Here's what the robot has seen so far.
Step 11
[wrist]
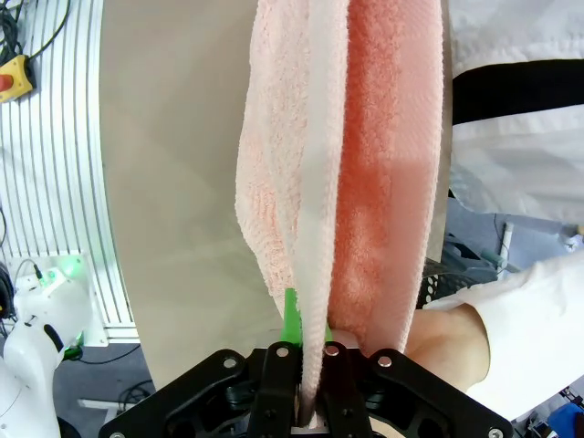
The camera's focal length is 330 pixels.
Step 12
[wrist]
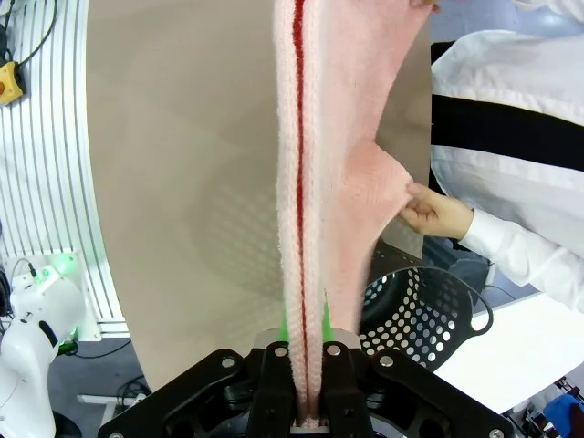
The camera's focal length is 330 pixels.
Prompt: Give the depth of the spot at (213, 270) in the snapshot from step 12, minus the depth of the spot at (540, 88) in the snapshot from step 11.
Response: 21.6 centimetres

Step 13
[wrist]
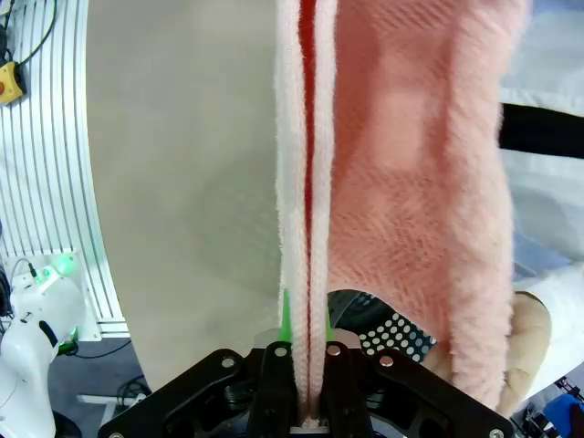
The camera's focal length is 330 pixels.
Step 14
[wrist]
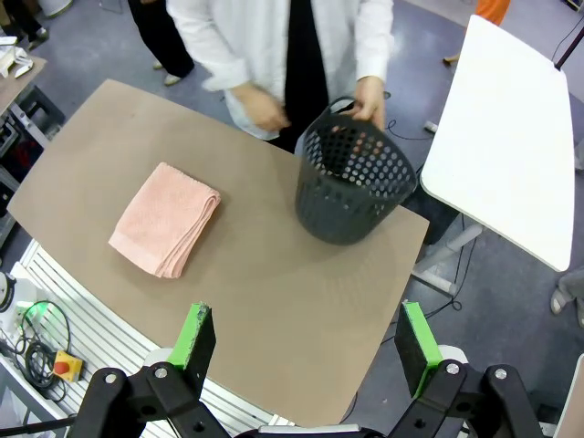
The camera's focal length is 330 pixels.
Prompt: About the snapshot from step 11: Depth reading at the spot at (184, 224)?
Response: approx. 50.4 centimetres

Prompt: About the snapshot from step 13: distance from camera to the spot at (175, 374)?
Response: approx. 61.4 centimetres

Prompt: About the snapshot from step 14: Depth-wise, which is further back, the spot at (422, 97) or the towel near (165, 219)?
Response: the spot at (422, 97)

